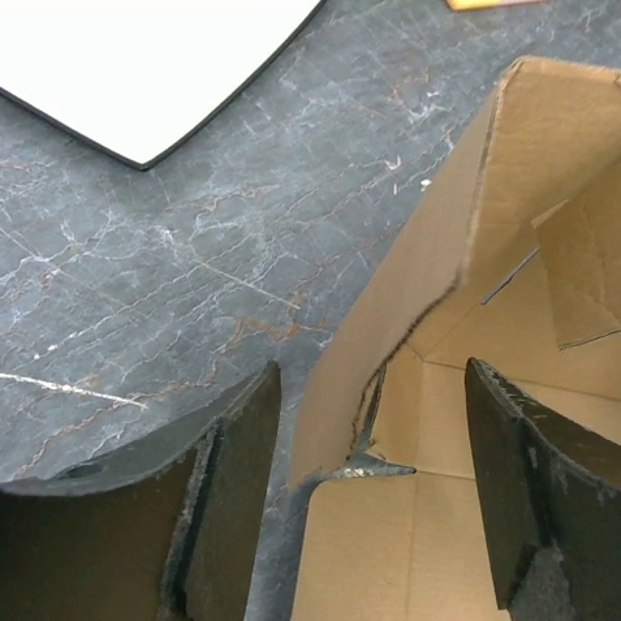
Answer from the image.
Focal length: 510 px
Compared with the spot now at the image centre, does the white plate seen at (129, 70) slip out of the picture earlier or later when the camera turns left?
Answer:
later
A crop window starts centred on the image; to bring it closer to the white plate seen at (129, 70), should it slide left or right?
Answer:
left
